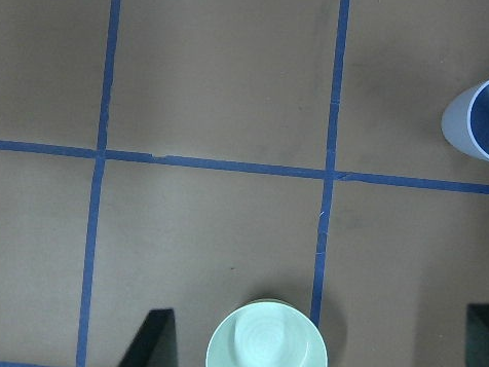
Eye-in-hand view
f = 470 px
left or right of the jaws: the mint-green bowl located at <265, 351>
Left
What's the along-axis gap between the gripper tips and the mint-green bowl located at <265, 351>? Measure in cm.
33.5 cm
